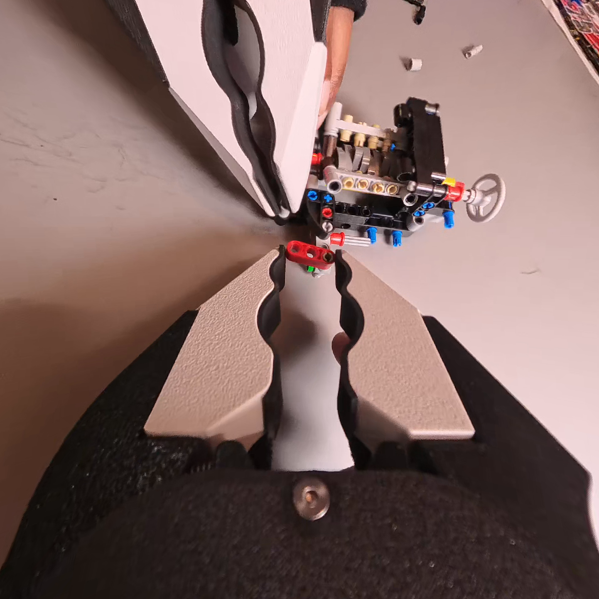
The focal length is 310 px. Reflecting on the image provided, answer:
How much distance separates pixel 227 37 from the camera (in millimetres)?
137

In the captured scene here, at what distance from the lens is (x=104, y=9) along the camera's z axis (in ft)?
0.602

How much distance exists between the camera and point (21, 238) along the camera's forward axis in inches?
5.95

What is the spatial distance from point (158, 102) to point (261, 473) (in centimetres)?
20.3

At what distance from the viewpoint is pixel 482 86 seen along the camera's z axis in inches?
8.81

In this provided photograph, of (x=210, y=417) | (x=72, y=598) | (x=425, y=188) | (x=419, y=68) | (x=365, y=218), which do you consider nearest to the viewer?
(x=72, y=598)

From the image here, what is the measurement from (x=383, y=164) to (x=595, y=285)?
0.177 metres

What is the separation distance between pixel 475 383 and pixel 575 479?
16.7 centimetres

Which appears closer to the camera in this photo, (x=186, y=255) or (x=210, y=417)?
(x=210, y=417)

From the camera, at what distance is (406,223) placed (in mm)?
171

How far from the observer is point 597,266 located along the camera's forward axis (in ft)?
0.673

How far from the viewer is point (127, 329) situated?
151 mm

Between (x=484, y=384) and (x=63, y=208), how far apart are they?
0.192 m

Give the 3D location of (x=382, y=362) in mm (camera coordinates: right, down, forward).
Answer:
(21, 15, 78)

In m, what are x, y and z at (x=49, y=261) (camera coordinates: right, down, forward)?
(-0.116, -0.019, 0.151)

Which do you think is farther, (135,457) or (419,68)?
(419,68)

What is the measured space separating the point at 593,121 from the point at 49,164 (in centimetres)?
38.8

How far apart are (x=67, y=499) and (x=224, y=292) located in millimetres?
61

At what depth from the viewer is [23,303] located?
0.146 m

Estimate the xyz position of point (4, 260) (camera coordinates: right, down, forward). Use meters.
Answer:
(-0.134, -0.019, 0.148)

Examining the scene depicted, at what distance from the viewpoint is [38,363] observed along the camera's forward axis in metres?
0.143

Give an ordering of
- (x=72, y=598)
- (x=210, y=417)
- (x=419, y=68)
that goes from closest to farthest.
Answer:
(x=72, y=598), (x=210, y=417), (x=419, y=68)

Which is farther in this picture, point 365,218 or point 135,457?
point 365,218
